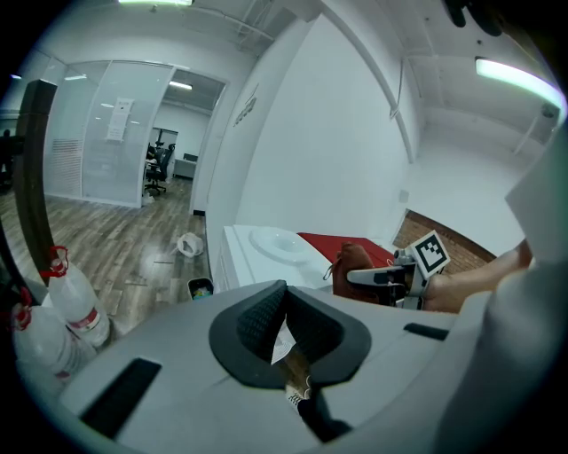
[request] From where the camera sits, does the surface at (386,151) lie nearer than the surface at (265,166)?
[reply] No.
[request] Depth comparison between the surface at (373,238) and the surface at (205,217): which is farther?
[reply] surface at (205,217)
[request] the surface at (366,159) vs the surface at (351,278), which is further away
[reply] surface at (366,159)
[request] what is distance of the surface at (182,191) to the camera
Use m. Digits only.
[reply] 2.946
